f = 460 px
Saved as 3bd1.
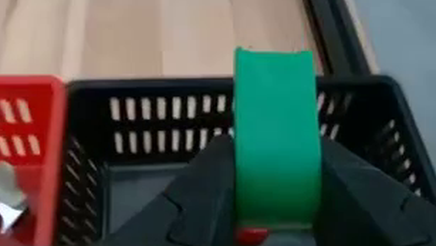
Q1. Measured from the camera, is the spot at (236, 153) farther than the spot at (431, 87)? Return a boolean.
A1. false

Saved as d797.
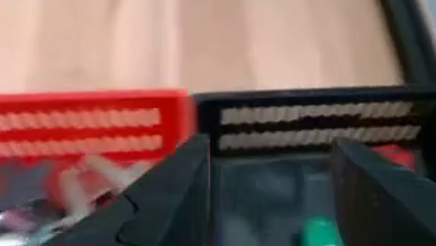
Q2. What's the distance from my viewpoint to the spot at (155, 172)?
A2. 85mm

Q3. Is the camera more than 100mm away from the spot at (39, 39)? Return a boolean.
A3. true

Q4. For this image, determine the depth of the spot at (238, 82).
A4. 294mm

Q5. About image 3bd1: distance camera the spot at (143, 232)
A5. 64mm

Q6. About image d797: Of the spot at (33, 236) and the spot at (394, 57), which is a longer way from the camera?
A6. the spot at (394, 57)

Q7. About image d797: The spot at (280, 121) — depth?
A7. 248mm

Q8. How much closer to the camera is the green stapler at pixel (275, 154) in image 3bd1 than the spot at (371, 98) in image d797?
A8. 146mm

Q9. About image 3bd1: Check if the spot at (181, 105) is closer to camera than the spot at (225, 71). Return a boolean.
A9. true

